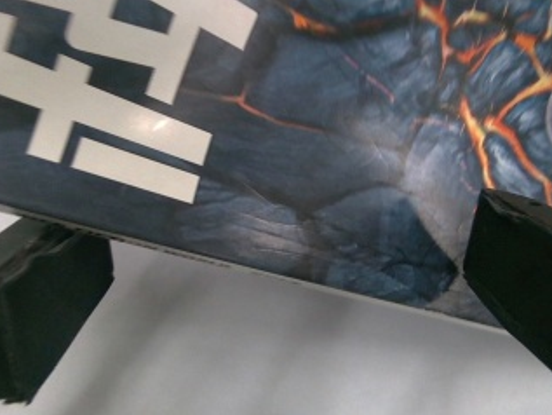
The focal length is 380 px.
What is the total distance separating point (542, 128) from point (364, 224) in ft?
0.214

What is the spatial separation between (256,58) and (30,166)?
43 millimetres

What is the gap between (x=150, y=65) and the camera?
62 mm

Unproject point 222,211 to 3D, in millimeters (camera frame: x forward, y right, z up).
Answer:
(67, -10, -1)

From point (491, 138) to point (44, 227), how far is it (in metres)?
0.106

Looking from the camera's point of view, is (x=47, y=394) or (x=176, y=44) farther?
(x=47, y=394)

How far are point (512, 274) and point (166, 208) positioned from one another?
69mm

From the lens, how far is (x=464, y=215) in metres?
0.093

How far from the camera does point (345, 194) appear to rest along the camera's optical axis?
79 mm

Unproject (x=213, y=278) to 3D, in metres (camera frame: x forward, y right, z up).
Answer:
(0.125, -0.021, -0.023)

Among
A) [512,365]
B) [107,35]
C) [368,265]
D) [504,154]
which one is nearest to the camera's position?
[107,35]

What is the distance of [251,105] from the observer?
0.071 meters

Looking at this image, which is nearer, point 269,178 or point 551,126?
point 269,178

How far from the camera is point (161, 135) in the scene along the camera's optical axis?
0.208 feet

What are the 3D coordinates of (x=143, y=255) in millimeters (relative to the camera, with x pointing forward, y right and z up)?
(123, -43, -16)

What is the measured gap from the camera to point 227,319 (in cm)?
12.0

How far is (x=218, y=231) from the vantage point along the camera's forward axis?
0.067 m

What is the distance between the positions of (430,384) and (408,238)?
0.070m

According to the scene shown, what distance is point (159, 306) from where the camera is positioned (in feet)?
0.382

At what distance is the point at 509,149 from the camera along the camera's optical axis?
101 millimetres

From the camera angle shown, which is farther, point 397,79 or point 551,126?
point 551,126

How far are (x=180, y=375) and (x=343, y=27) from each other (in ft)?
0.331

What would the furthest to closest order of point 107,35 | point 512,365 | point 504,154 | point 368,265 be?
point 512,365 → point 504,154 → point 368,265 → point 107,35
